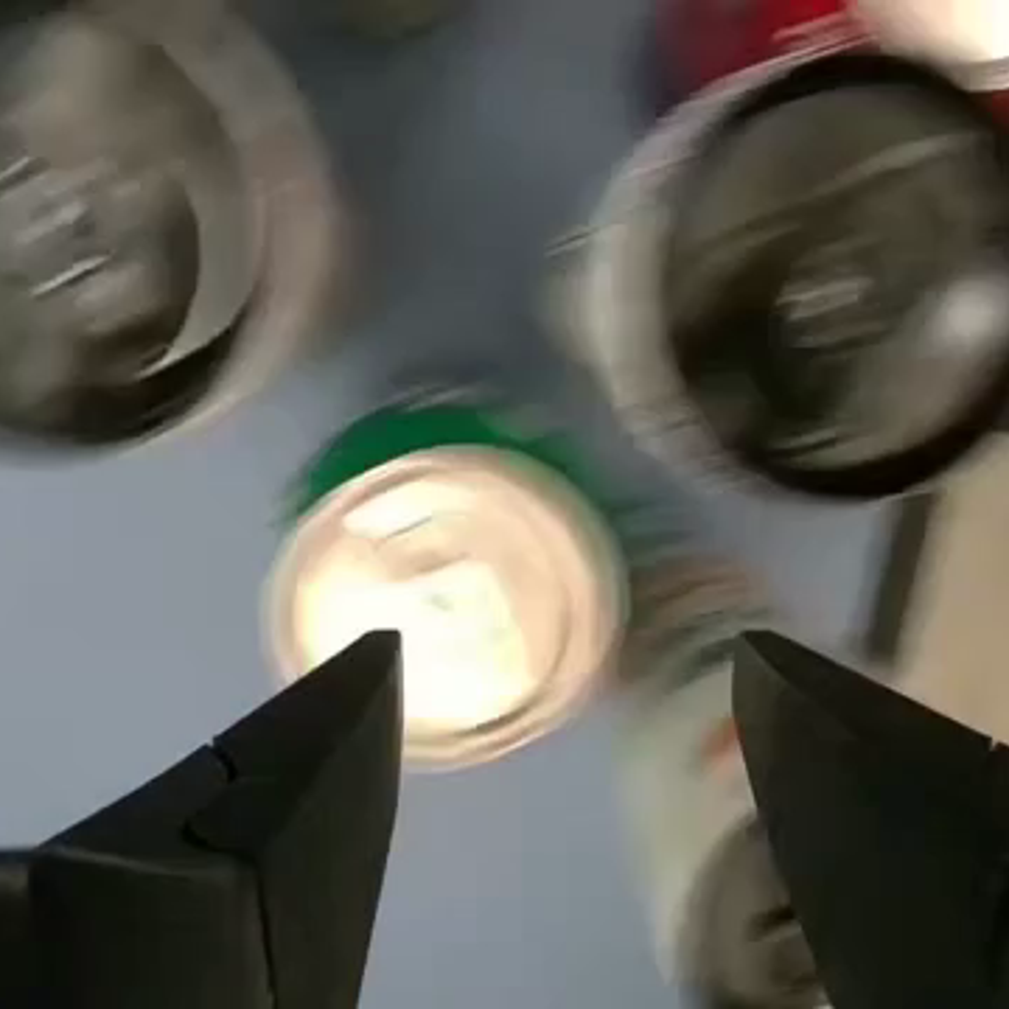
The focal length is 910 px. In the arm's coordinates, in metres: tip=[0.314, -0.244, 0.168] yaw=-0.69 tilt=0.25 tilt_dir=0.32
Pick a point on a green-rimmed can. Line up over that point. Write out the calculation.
Green-rimmed can: pixel (441, 584)
Spot straight below the gripper: (507, 586)
Gap right in the image ≈ -0.012 m
Gap up in the image ≈ 0.000 m
Image right, in the arm's axes = (cos(yaw), sin(yaw)) = (cos(-0.69), sin(-0.69)) = (0.771, -0.637)
Image up, in the arm's axes = (-sin(yaw), cos(yaw)) = (0.637, 0.771)
Move = gap right × image right + gap up × image up = -0.012 × (0.771, -0.637) + 0.000 × (0.637, 0.771) = (-0.009, 0.008) m
New position = tip + move = (0.314, -0.244) + (-0.009, 0.008) = (0.305, -0.236) m
Distance to move = √((-0.009)² + 0.008²) = 0.012 m
Lined up before moving (within 0.02 m)? 0.012 < 0.02, so yes
